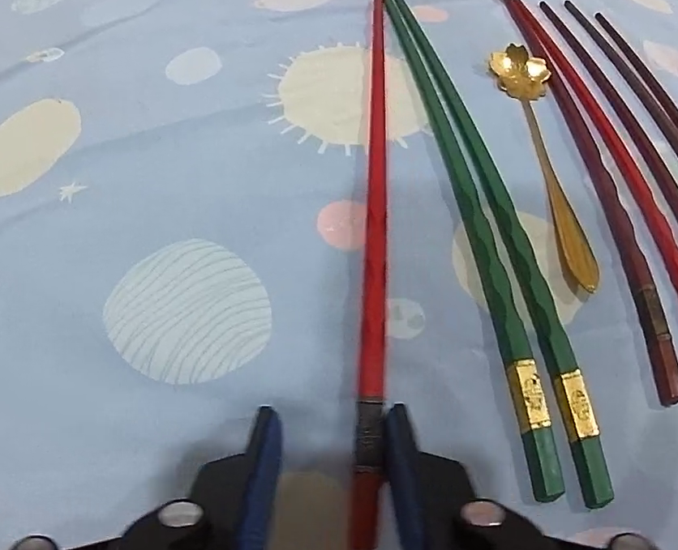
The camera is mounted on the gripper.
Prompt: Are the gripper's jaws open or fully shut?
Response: The gripper's jaws are open, with a gap between them.

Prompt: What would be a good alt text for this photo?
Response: A gripper reaches toward chopsticks and a flower-shaped spoon laid out on a pale blue patterned cloth.

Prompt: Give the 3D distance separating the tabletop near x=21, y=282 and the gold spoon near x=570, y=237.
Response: 7.3 in

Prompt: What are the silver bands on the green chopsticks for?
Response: The bands on the green chopsticks are gold rather than silver, and they look decorative.

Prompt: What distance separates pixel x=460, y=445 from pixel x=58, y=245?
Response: 5.5 in

